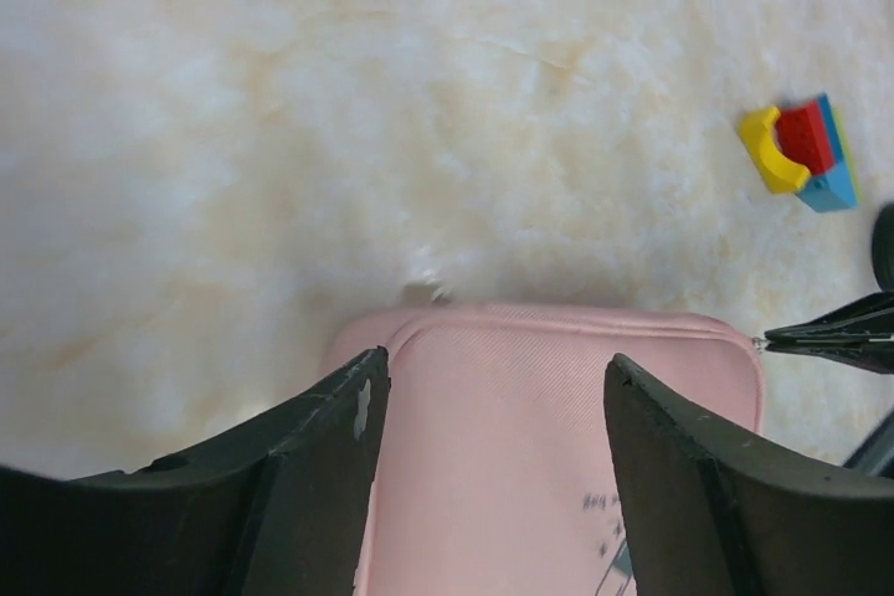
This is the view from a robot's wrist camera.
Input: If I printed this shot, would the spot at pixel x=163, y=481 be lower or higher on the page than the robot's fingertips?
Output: Lower
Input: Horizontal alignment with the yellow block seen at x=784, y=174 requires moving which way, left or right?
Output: Right
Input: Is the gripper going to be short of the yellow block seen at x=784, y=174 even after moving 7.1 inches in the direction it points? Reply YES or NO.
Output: YES
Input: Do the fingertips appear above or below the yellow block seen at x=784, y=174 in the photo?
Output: Below
